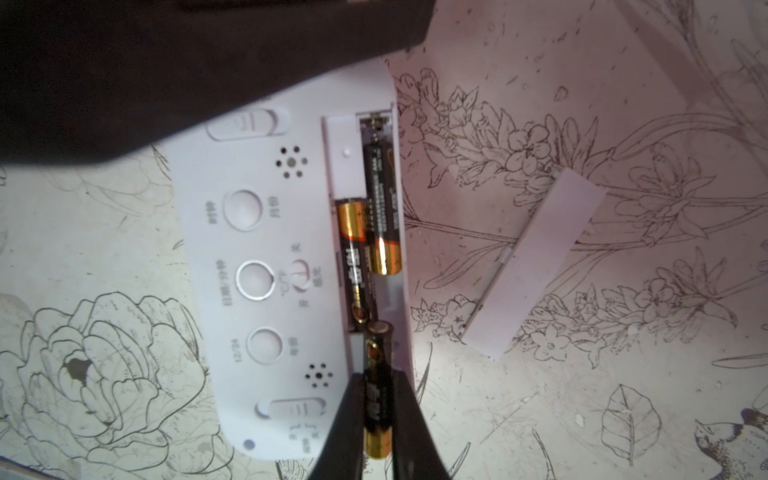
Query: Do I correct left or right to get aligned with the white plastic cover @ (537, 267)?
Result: right
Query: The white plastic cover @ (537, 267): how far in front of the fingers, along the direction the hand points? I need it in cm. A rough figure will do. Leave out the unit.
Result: 5
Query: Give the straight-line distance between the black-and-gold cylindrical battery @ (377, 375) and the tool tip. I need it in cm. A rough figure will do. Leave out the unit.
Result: 1
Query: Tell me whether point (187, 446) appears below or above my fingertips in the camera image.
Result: below
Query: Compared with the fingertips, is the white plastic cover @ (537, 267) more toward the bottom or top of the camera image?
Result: top
